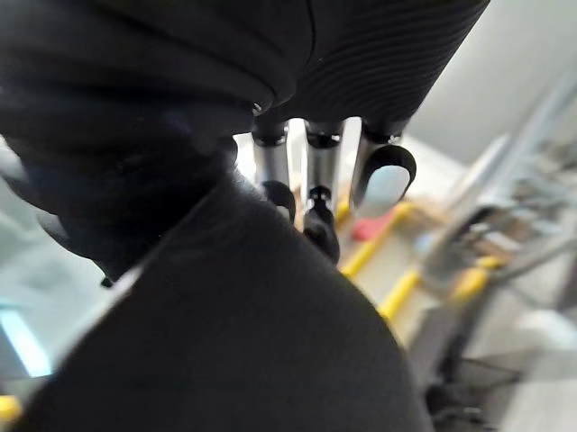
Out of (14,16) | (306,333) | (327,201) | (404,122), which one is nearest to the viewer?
(14,16)

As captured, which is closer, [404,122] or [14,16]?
[14,16]

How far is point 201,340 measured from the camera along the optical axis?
1.92 inches

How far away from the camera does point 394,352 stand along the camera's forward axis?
0.210ft

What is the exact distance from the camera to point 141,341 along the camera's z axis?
0.151 feet

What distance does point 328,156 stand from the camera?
133 millimetres

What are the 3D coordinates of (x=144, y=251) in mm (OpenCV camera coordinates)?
(-33, 5, 64)

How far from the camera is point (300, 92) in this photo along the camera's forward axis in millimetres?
75

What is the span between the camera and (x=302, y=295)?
60 mm

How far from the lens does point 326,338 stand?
0.057 m

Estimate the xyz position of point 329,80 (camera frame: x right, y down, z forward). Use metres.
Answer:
(0.012, -0.039, 0.071)

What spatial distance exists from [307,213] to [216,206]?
0.262ft

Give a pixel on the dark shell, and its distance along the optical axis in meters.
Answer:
(225,343), 0.050 meters

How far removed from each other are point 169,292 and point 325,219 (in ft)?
0.305

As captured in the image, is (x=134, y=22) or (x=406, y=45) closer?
(x=134, y=22)

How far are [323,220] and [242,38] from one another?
0.093 meters

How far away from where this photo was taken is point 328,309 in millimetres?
60

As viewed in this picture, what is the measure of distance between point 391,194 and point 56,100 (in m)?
0.114
